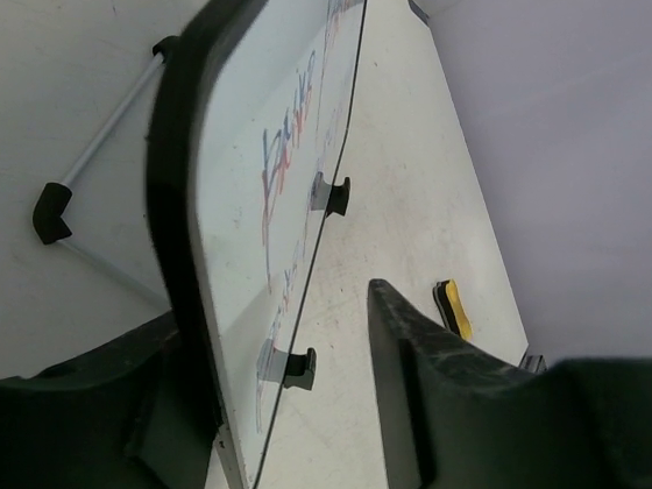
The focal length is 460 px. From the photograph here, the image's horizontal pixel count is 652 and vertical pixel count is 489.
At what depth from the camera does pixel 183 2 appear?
11.56 inches

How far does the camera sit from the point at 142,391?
2.82 inches

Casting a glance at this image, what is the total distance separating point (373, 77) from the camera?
0.563 metres

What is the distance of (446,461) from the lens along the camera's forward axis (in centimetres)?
6.1

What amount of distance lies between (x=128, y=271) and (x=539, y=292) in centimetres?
89.0

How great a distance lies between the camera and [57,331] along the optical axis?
0.586 feet

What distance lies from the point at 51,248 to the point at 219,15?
0.527 ft

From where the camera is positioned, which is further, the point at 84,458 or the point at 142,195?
the point at 142,195

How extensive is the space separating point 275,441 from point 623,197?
0.839 metres

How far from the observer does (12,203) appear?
17.6 centimetres

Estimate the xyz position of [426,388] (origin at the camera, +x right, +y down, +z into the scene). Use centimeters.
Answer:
(1.4, 2.1, 6.6)

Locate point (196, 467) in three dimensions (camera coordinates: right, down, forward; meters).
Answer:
(-0.029, 0.050, 0.103)

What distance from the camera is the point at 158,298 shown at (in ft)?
0.724

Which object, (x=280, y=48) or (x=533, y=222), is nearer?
(x=280, y=48)

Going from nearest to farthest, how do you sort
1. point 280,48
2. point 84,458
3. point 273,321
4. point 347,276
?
point 84,458
point 280,48
point 273,321
point 347,276

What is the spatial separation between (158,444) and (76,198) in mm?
155

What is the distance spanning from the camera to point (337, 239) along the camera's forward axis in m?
0.385
